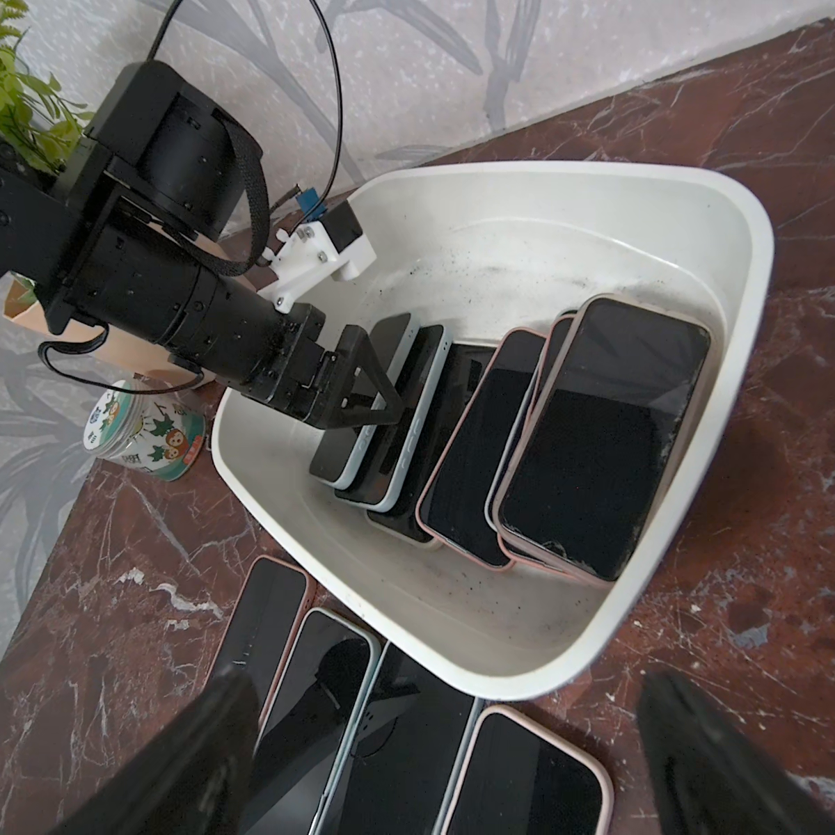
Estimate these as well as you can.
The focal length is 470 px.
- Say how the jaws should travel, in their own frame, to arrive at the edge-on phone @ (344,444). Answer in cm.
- 8.2 cm to the left / 9.1 cm down / 25.4 cm forward
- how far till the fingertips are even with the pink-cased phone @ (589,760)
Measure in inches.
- about 3.0 in
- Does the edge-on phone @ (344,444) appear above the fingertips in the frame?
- yes
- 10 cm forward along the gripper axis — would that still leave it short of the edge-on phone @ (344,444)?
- yes
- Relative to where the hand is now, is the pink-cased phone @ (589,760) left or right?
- right
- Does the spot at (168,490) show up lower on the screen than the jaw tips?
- no
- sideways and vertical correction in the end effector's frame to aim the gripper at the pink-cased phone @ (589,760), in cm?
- 7.0 cm to the right / 15.8 cm down
